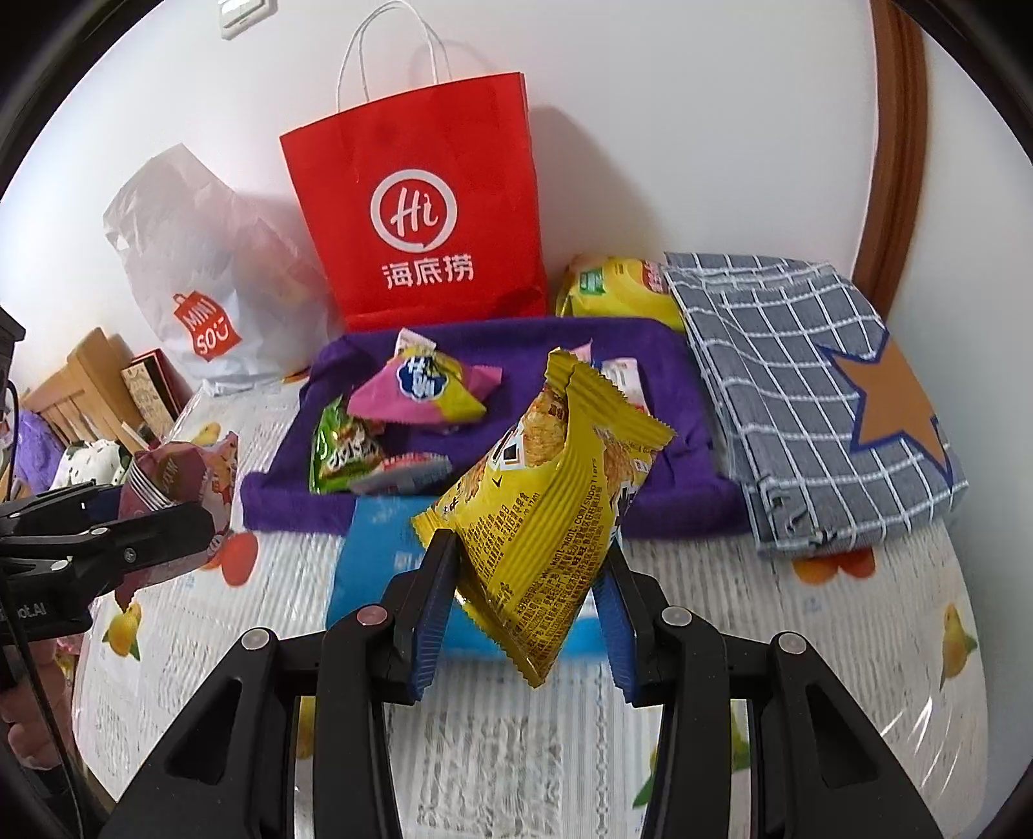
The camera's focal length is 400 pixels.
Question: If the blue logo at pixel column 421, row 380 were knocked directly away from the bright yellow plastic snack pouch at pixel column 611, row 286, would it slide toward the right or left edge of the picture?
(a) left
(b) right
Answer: a

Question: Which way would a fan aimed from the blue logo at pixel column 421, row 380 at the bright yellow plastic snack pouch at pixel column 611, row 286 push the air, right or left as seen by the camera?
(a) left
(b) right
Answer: b

